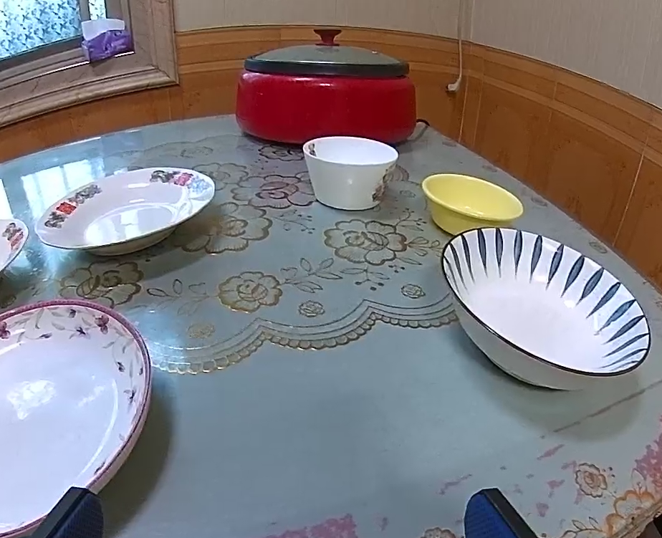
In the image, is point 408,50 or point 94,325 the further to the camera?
point 408,50

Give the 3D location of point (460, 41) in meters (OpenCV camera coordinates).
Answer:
(0.550, -0.973, 1.616)

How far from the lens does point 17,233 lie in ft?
1.277

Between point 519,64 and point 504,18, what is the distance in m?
0.206

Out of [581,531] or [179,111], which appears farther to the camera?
[179,111]

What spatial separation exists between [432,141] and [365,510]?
28.36 inches

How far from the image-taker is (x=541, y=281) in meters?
0.372

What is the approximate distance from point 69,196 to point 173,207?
0.442 feet

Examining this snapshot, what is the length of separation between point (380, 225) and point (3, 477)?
0.422m

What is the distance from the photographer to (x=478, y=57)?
62.66 inches

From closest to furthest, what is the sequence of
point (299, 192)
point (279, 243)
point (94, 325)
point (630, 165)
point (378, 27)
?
1. point (94, 325)
2. point (279, 243)
3. point (299, 192)
4. point (630, 165)
5. point (378, 27)

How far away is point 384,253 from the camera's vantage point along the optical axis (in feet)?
1.416

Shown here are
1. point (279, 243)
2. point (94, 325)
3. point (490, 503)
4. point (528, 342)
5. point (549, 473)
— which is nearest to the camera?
point (490, 503)

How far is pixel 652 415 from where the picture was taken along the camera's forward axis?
27.5 centimetres

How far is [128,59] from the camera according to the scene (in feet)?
4.097

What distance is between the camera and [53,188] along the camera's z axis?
58.0 cm

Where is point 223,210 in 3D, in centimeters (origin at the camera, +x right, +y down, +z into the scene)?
(-12.2, -7.1, 49.8)

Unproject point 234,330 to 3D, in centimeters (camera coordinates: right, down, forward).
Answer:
(-7.3, 4.6, 32.4)

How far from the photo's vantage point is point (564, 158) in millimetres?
1304

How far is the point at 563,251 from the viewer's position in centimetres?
36.7

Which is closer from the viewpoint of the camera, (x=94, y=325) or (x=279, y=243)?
(x=94, y=325)

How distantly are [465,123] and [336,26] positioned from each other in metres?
0.676

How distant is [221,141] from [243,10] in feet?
2.891
